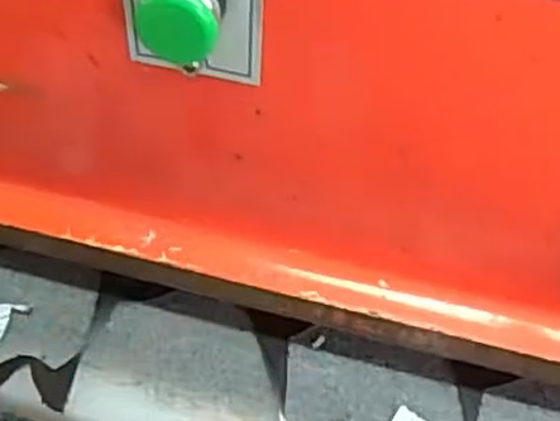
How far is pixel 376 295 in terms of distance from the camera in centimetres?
45.5

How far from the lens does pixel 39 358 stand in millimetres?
482

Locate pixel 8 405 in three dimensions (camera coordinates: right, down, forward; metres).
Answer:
(-0.156, 0.112, 0.467)

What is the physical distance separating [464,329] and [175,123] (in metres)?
0.26

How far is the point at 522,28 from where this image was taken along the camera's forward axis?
0.33 m

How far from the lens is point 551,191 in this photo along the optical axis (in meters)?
0.39

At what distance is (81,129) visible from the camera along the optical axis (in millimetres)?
582

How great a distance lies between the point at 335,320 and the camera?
1.518ft

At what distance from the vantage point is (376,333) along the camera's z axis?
46.1cm

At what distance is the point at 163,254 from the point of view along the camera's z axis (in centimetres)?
46.9

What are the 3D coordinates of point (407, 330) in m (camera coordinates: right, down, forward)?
(0.069, 0.066, 0.459)

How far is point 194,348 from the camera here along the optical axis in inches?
19.56

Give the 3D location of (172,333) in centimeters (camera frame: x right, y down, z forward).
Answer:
(-6.5, 7.4, 50.1)
